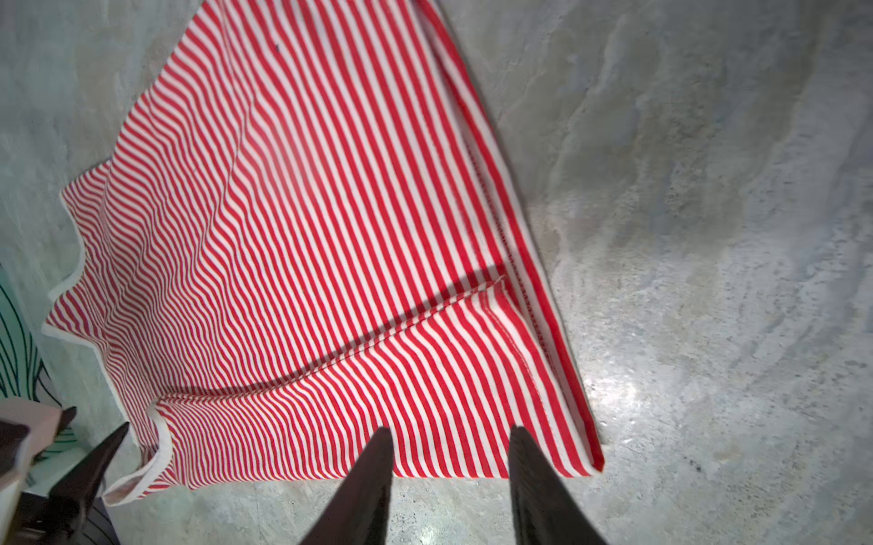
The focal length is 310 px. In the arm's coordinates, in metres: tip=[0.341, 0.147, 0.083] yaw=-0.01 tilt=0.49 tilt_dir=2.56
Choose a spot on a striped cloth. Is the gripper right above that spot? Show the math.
Striped cloth: pixel (307, 292)
Going straight down, the gripper lands at: (502, 342)
Gap right in the image ≈ -0.137 m
Gap up in the image ≈ 0.010 m
Image right, in the arm's axes = (cos(yaw), sin(yaw)) = (cos(-0.01), sin(-0.01)) = (1.000, -0.010)
Image up, in the arm's axes = (-sin(yaw), cos(yaw)) = (0.010, 1.000)
Move = gap right × image right + gap up × image up = -0.137 × (1.000, -0.010) + 0.010 × (0.010, 1.000) = (-0.137, 0.011) m
Goal = tip + move = (0.341, 0.147) + (-0.137, 0.011) = (0.204, 0.158) m
Distance to move = √((-0.137)² + 0.011²) = 0.137 m
Lined up (within 0.02 m)? 0.137 ≥ 0.02, so no
